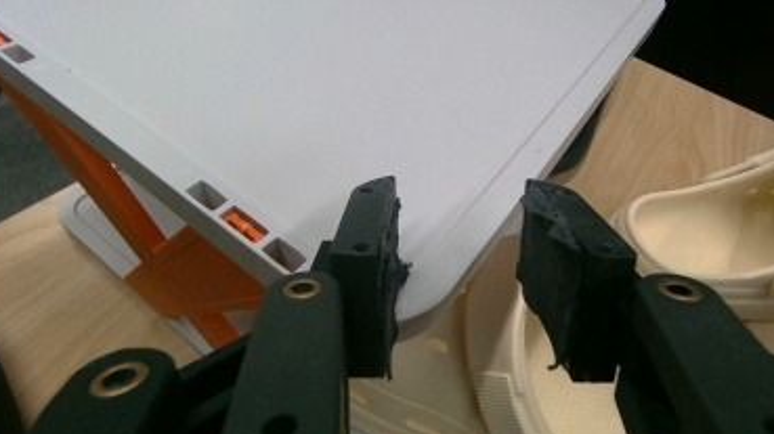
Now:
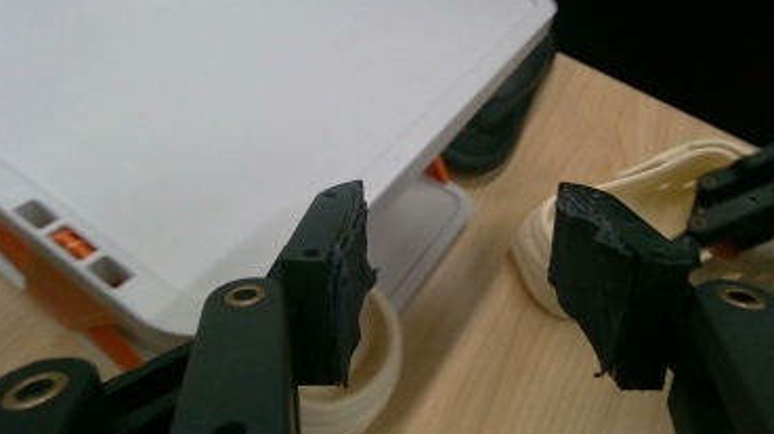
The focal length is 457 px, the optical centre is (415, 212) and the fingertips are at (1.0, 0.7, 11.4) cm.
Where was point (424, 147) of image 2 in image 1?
[562, 141]
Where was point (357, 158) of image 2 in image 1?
[486, 153]
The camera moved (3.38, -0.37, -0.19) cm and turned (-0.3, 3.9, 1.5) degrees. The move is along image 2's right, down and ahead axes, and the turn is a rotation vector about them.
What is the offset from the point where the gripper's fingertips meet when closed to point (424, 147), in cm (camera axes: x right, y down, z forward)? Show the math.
In image 1: (562, 141)
Lens distortion: small
Without the rotation = (562, 141) rotated by (0.3, -3.9, -1.5) degrees = (527, 137)
Shift in x = 527 − 424 = 103 px
Pixels from centre = 527 − 415 = 112 px
Depth = (focal length × move right − pixels from centre × move ahead) / shift = (457 × 3.38 − 112 × (-0.19)) / 103 = (1544.66 − (-21.28)) / 103 = 1565.94 / 103 = 15.2 cm
Right of the camera = (x − centre x) × depth / focal length = (424 − 415) × 15.2 / 457 = 0.3 cm
Down from the camera = (y − centre y) × depth / focal length = (147 − 212) × 15.2 / 457 = -2.2 cm
From the fingertips = (right, down, depth) − fingertips = (0.3, -2.2, 15.2) − (1.0, 0.7, 11.4) = (-0.7, -2.9, 3.8) cm
If I closed now, would that point be between the fingertips? no
